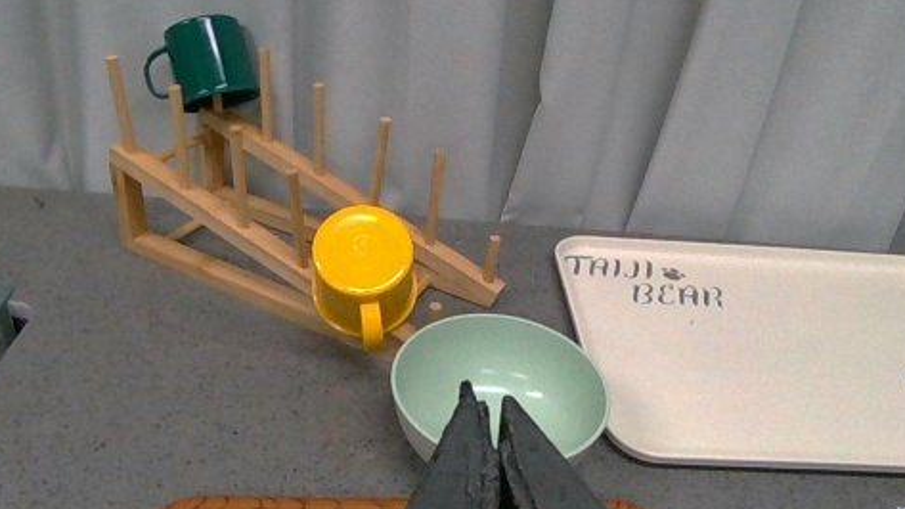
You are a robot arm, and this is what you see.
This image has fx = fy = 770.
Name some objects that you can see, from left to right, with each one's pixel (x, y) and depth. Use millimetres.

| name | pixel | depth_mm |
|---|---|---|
| wooden mug rack | [201, 175] | 728 |
| dark green mug | [209, 56] | 655 |
| yellow mug | [364, 284] | 495 |
| light green bowl | [548, 374] | 520 |

